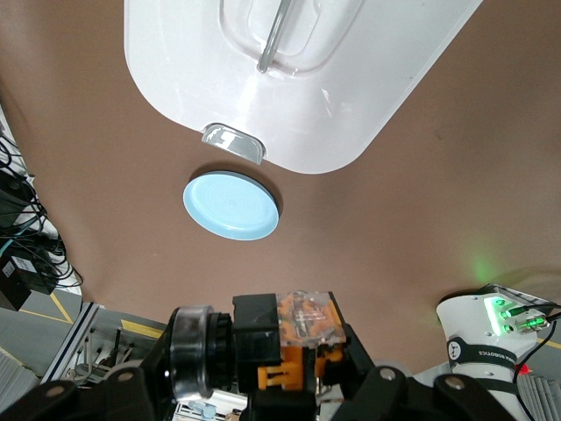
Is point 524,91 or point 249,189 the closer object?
point 524,91

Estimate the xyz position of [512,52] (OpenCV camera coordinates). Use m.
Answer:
(0.259, -0.180, 0.378)

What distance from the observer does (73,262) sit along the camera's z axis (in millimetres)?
991

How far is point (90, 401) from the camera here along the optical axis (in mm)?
106

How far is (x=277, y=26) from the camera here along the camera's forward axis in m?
0.249

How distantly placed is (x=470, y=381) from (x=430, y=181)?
1.570 ft

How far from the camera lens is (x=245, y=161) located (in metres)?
0.572

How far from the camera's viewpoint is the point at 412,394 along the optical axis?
4.19 inches

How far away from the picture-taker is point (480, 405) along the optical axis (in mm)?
92

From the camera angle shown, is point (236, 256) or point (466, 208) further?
point (236, 256)

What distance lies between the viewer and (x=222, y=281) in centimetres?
91.2

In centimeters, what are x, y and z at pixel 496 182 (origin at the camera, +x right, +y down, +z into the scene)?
(32.9, -4.5, 51.7)

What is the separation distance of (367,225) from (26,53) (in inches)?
24.02

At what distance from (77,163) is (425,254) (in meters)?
0.709

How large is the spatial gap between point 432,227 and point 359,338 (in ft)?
1.831

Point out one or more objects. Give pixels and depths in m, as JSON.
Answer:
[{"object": "orange switch", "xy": [294, 368], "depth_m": 0.115}, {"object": "blue plate", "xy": [230, 206], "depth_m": 0.658}]

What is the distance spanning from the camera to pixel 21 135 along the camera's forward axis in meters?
0.620

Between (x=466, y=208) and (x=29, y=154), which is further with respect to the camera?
(x=29, y=154)
